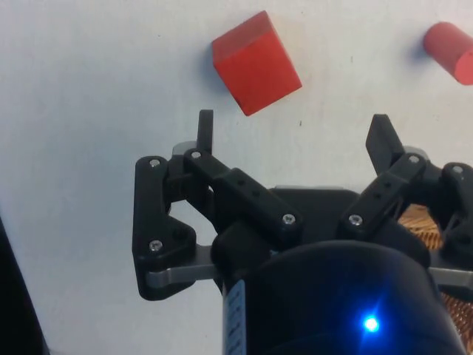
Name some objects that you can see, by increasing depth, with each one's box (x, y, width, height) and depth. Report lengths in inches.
red cube: [212, 11, 90, 104]; 12.4 in
red cylinder: [423, 22, 50, 63]; 13.1 in
brown wicker basket: [400, 206, 73, 147]; 18.3 in

